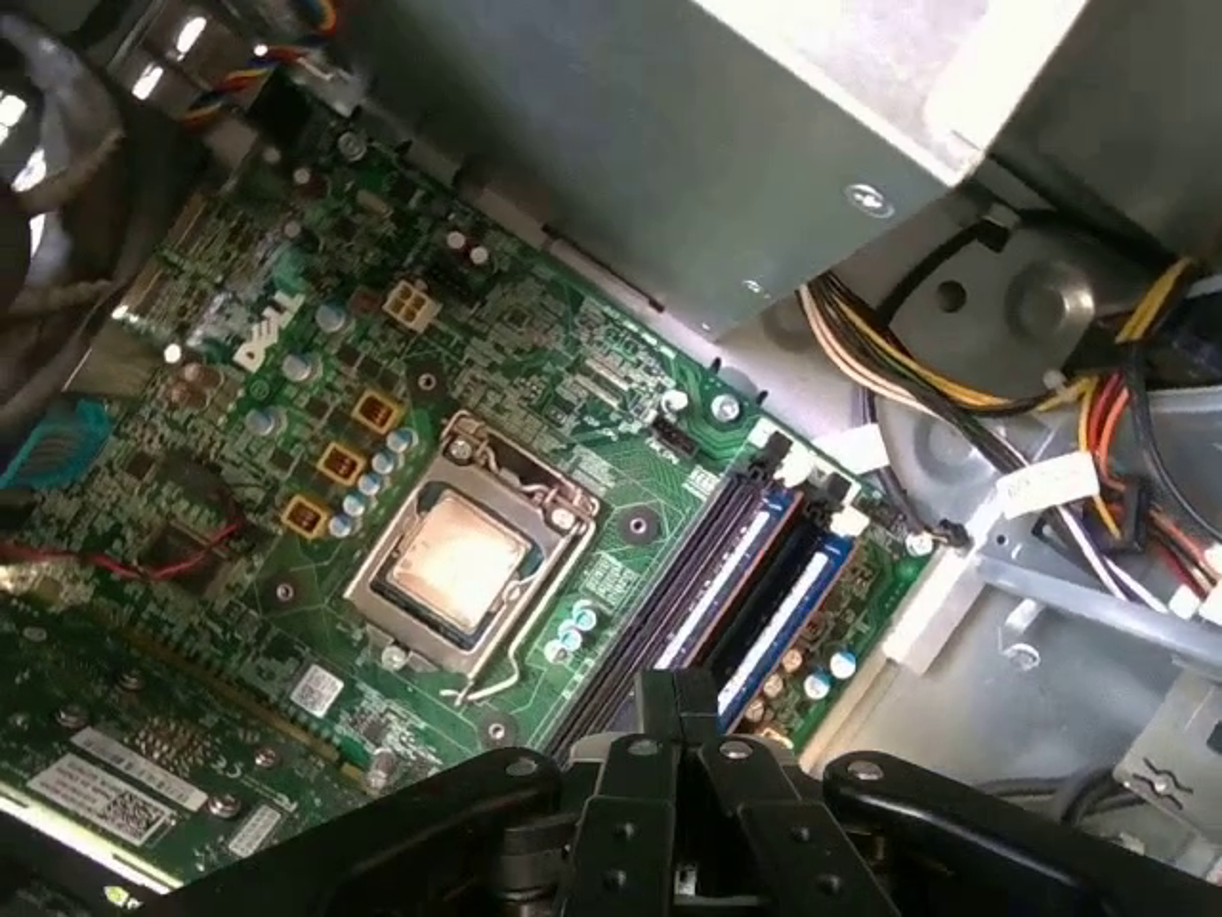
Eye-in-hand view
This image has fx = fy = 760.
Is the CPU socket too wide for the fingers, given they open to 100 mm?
no
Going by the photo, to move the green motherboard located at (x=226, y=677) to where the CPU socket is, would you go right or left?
right
